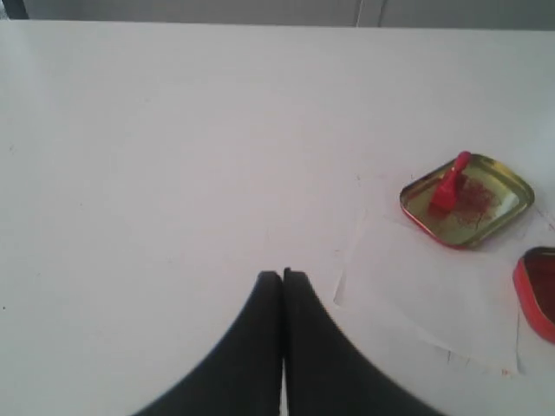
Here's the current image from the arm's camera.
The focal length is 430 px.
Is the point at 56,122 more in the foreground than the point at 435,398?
No.
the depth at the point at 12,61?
0.579 meters or so.
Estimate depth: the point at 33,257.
0.359 meters or so.
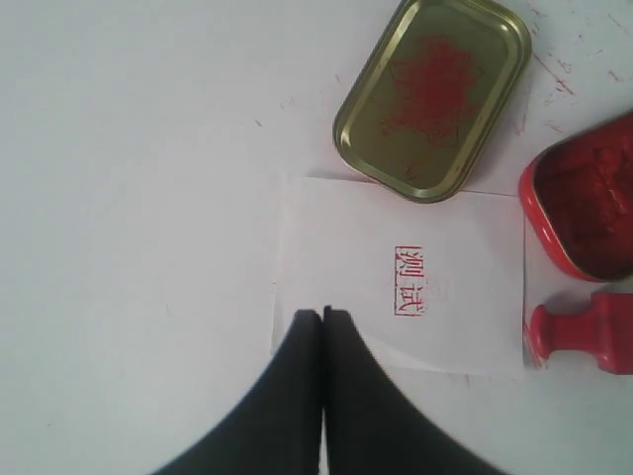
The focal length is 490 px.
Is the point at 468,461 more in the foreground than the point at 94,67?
Yes.
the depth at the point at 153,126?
0.305 meters or so.
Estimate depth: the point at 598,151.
0.286 meters or so.
